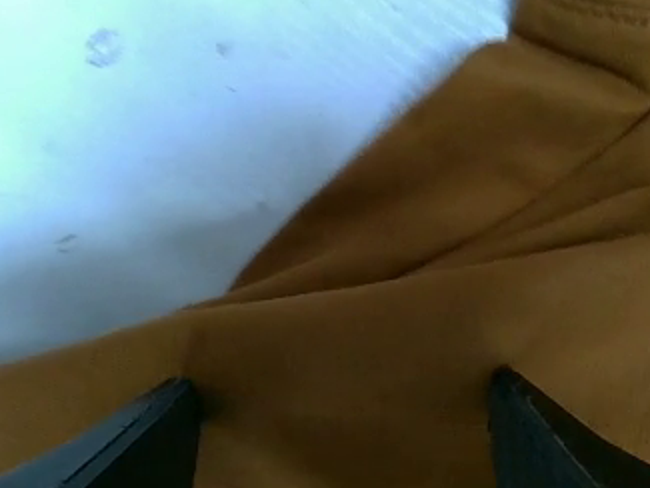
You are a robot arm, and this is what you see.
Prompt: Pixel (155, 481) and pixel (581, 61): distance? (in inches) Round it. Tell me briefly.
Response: The vector from pixel (155, 481) to pixel (581, 61) has a length of 4 inches.

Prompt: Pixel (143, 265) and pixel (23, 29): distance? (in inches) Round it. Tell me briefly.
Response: The vector from pixel (143, 265) to pixel (23, 29) has a length of 2 inches.

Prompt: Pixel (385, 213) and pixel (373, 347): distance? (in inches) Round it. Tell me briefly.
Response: The vector from pixel (385, 213) to pixel (373, 347) has a length of 1 inch.

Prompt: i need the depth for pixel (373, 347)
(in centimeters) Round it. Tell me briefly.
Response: In camera coordinates, pixel (373, 347) has a depth of 15 centimeters.

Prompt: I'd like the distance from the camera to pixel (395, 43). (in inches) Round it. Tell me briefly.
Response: The camera sees pixel (395, 43) at a depth of 6 inches.

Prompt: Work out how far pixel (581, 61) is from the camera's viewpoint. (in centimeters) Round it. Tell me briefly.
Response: Relative to the camera, pixel (581, 61) sits at a depth of 15 centimeters.

